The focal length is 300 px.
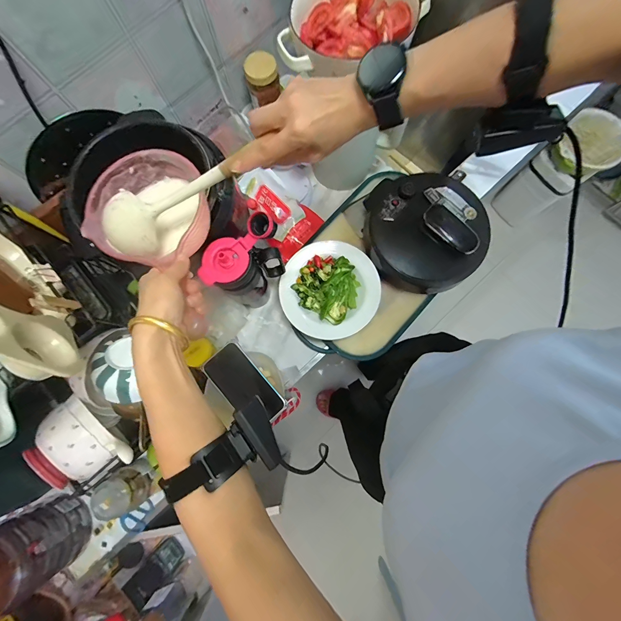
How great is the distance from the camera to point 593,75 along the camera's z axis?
9.29 inches

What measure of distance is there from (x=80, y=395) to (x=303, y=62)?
64.3 centimetres

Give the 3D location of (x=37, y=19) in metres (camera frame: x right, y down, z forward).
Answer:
(-0.380, -0.405, 0.418)

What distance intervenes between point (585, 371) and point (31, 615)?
5.054 feet

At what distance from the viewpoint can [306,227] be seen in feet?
2.272

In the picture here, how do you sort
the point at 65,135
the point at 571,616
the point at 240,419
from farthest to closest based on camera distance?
1. the point at 65,135
2. the point at 240,419
3. the point at 571,616

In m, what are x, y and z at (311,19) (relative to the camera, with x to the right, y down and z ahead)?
(0.002, -0.439, 0.453)

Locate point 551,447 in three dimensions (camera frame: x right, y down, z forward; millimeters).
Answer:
(136, 77, 170)

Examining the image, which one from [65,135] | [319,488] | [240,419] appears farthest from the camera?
[319,488]

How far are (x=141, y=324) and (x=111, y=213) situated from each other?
179 millimetres

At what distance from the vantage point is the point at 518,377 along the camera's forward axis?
0.207m

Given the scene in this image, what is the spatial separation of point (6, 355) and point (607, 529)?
0.464 m

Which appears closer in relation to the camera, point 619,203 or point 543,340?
point 543,340

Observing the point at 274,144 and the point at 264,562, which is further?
the point at 274,144

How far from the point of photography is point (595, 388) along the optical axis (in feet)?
0.537

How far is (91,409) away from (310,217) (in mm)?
570

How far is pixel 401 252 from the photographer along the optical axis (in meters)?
0.619

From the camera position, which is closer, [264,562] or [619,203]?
[264,562]

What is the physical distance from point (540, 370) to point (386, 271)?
1.505ft

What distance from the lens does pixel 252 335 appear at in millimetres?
692

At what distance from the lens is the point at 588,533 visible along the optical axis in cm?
13.6

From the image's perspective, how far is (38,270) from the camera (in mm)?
405

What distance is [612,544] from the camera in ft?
0.429
